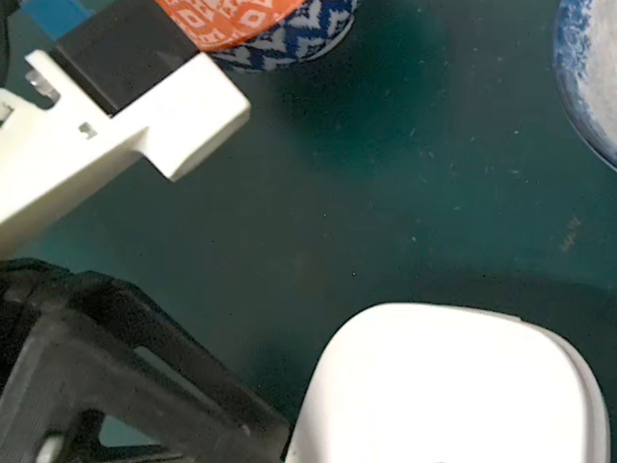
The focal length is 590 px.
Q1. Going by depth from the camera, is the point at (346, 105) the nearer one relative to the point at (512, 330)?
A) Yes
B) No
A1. B

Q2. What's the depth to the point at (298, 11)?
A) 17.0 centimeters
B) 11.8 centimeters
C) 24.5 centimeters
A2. C

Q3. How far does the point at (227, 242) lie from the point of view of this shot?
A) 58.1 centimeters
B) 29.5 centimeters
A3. B

